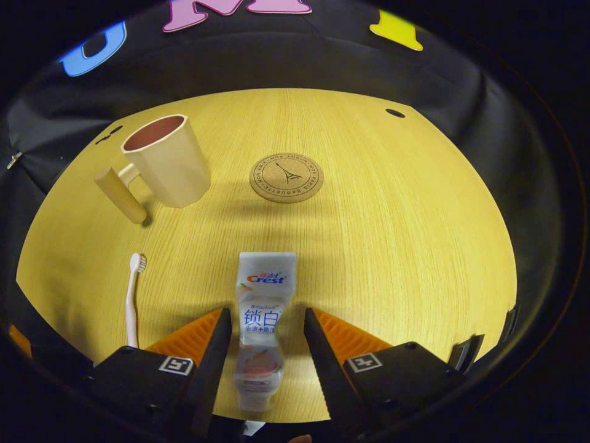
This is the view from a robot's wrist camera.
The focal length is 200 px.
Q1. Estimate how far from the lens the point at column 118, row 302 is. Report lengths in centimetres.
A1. About 12cm.

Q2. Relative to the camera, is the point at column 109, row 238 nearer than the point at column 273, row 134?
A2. Yes.

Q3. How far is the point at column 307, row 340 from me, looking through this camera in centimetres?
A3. About 12cm.

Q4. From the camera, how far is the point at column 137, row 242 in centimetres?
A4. About 16cm.

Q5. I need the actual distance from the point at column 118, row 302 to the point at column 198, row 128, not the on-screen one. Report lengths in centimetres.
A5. About 34cm.

